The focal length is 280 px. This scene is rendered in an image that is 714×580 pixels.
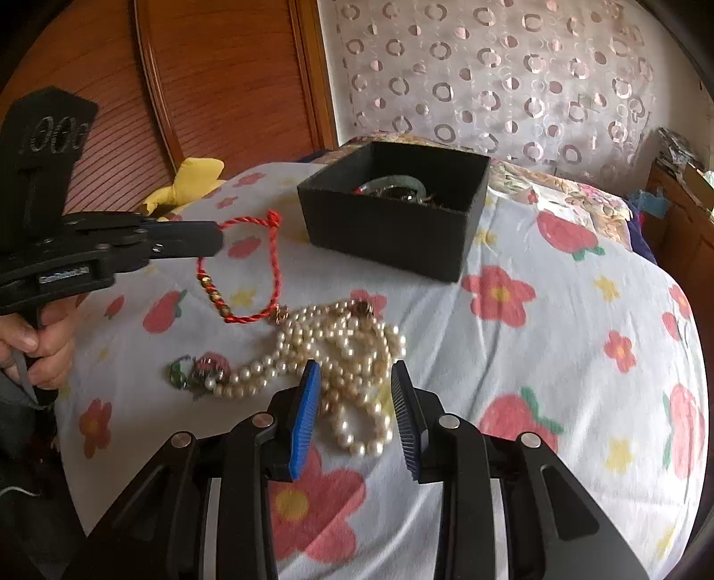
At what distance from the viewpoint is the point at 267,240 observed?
25.1 cm

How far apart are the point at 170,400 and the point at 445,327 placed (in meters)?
0.186

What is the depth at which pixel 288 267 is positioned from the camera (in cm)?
21.7

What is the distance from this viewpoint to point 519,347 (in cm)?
14.4

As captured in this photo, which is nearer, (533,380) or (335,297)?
(533,380)

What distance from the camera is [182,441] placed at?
0.204 ft

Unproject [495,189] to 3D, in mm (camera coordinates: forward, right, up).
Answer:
(826, 492, 394)

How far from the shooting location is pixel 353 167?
0.244 m

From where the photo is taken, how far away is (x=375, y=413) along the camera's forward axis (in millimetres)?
127

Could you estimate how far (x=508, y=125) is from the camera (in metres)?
1.353

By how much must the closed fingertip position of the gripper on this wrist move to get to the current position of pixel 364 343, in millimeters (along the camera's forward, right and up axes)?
(24, 4, 12)

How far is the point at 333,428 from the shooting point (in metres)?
0.127

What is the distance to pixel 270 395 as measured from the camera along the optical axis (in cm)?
14.4

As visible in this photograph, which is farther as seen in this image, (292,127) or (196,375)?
(292,127)

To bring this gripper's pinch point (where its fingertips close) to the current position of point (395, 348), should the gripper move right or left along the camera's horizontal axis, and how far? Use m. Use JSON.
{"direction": "right", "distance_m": 0.021}

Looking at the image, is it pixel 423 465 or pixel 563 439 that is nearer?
pixel 423 465

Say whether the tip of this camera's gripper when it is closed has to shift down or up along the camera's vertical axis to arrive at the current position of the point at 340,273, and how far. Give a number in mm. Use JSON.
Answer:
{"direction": "up", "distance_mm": 57}

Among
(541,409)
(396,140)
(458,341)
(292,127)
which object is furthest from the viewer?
(396,140)

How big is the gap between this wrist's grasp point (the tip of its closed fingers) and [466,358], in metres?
0.064

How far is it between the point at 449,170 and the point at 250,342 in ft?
0.752

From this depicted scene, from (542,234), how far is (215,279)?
0.308 metres

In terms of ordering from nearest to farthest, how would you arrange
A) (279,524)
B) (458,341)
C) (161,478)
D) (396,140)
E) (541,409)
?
1. (161,478)
2. (279,524)
3. (541,409)
4. (458,341)
5. (396,140)

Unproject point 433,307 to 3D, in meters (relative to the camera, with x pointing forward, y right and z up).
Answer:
(0.173, 0.050, -0.004)

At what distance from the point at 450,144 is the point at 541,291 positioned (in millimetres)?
1962

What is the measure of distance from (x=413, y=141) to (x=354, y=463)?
136.0cm

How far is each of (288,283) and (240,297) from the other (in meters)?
0.040

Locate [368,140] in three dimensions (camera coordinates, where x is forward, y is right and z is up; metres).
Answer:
(1.149, 0.061, 0.762)
